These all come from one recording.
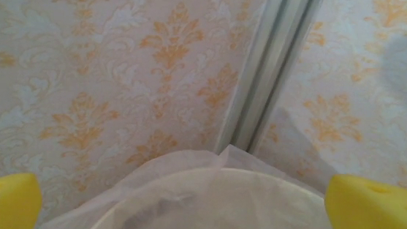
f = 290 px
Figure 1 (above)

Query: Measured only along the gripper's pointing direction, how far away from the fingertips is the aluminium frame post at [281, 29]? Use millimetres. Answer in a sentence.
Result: Measured along the approach axis, the fingertips are short of the aluminium frame post at [281, 29] by 194 mm.
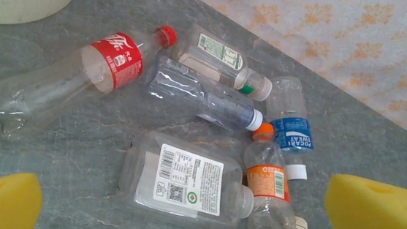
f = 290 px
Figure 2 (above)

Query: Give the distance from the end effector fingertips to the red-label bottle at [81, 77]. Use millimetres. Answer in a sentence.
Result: The red-label bottle at [81, 77] is located 250 mm from the end effector's fingertips.
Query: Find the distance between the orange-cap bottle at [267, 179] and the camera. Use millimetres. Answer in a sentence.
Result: The depth of the orange-cap bottle at [267, 179] is 372 mm.
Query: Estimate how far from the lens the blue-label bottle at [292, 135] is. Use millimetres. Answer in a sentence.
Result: The depth of the blue-label bottle at [292, 135] is 423 mm.
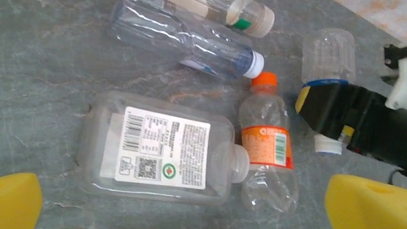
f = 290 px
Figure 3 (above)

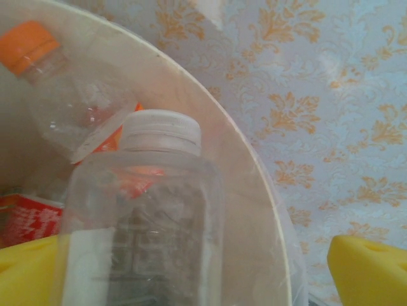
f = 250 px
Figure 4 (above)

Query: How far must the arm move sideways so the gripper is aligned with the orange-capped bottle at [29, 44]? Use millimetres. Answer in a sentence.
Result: The left-right offset of the orange-capped bottle at [29, 44] with respect to the end effector is 97 mm to the left.
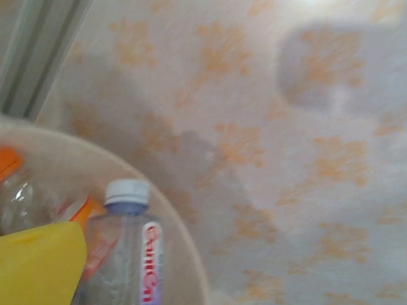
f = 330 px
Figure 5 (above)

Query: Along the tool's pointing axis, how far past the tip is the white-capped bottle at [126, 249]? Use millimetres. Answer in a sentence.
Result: The forward distance from the fingertips along the tool axis to the white-capped bottle at [126, 249] is 98 mm.
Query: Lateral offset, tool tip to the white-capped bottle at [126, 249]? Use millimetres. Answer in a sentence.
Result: Taken left-right from the claw, the white-capped bottle at [126, 249] is located 86 mm to the left.
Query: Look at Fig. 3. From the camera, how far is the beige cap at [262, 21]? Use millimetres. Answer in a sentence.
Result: Looking through the camera, the beige cap at [262, 21] is about 352 mm away.
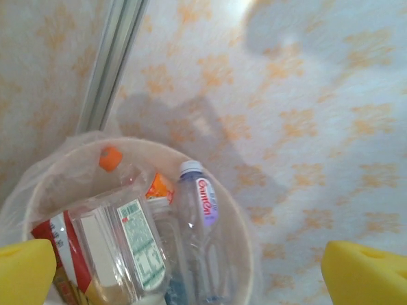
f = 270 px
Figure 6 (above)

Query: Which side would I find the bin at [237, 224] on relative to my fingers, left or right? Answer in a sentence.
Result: The side of the gripper that the bin at [237, 224] is on is the right.
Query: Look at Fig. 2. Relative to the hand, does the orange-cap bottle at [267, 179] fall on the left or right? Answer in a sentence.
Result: Horizontally, the orange-cap bottle at [267, 179] is offset from the gripper to the right.
